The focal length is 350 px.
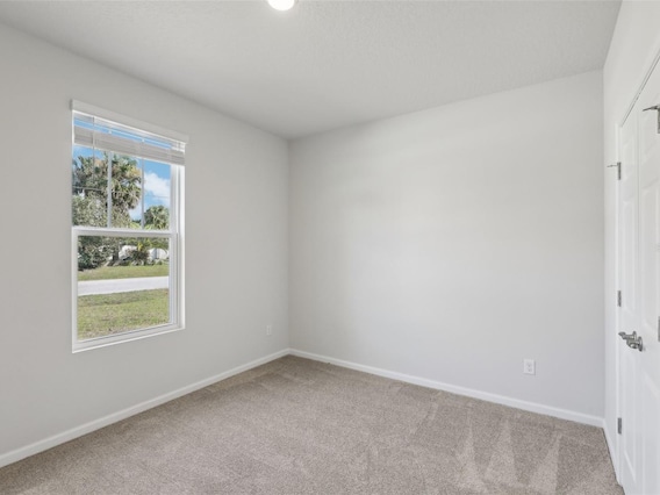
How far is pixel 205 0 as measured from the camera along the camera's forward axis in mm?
1920

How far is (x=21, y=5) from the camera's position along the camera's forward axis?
76.6 inches

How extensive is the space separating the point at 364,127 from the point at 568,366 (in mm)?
2857

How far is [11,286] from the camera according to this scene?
2120 millimetres

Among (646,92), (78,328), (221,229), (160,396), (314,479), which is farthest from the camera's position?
(221,229)

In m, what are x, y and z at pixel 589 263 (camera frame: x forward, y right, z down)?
(2.66, 1.94, 0.12)

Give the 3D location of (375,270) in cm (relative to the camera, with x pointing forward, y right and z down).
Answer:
(372, 48, 24)

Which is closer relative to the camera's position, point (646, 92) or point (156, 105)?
point (646, 92)

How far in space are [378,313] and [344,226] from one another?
102cm

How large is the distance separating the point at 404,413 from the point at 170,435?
1.76 metres

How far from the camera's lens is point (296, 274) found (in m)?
4.33

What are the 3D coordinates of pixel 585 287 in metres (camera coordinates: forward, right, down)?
(2.68, 1.92, 0.30)

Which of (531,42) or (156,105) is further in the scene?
(156,105)

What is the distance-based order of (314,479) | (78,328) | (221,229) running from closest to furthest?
(314,479)
(78,328)
(221,229)

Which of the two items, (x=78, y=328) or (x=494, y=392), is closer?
(x=78, y=328)

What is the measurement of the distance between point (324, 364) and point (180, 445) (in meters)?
1.91

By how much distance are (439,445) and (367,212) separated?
2.24 m

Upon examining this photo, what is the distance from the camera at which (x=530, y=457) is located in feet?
7.33

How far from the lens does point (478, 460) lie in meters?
2.20

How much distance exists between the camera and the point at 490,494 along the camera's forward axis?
190 cm

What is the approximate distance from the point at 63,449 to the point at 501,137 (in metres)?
3.98

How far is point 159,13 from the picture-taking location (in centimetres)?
201

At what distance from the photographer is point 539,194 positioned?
2.86m
